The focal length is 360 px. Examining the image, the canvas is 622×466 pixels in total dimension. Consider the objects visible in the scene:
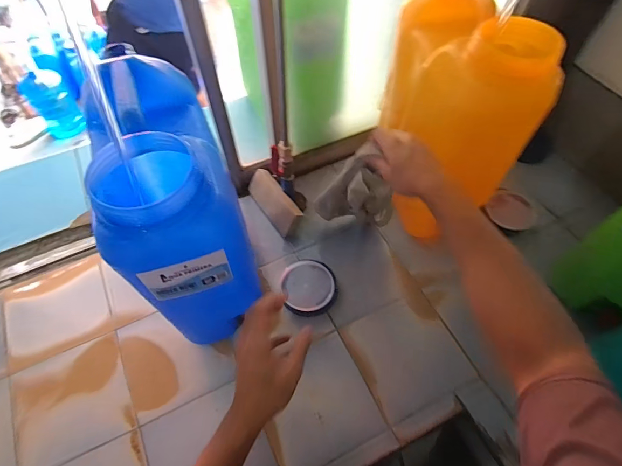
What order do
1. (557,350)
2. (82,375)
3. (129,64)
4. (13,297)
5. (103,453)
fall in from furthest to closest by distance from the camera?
(13,297)
(82,375)
(103,453)
(129,64)
(557,350)

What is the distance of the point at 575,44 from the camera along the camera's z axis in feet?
2.57

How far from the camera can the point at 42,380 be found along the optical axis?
2.157ft

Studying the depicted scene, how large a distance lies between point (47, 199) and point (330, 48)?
858 mm

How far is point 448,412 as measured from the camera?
2.063ft

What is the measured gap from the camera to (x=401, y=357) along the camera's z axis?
2.221 feet

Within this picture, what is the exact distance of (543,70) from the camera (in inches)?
20.30

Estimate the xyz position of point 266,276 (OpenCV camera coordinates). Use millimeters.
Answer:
(-97, 98, 788)

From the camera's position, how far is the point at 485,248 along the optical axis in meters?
0.41

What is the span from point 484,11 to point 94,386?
36.80 inches

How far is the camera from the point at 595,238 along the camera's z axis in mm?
679

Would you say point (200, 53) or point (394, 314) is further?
point (394, 314)

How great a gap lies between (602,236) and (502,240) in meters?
0.41

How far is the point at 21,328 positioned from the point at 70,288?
0.376ft

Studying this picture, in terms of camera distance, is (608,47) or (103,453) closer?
(103,453)

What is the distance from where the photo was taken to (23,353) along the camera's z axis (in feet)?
2.25

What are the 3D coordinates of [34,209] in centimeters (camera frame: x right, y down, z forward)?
(-74.9, -5.9, 98.1)

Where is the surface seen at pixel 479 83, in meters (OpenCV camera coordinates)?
(0.249, -0.219, 0.550)

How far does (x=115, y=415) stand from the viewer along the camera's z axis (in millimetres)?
626

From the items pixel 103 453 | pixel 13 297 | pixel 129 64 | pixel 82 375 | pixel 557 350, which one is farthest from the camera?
pixel 13 297

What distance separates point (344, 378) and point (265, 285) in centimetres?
25.1

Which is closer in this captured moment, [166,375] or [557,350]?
[557,350]

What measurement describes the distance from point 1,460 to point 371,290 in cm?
72.5
